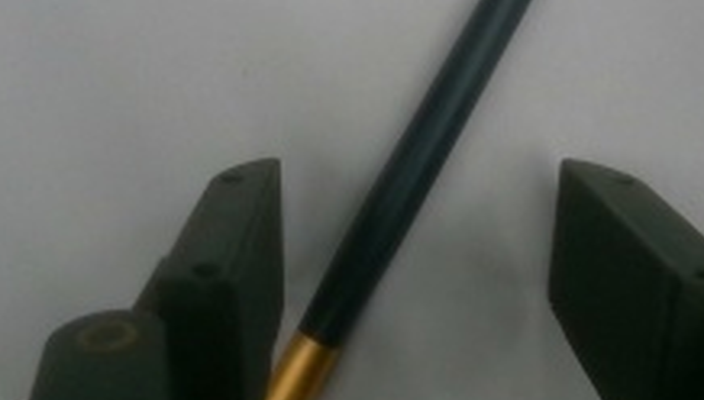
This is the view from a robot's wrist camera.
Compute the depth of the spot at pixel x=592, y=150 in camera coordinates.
0.113 m

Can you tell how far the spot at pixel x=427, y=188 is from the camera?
0.113 m

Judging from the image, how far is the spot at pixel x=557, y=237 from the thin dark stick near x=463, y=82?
0.028 m

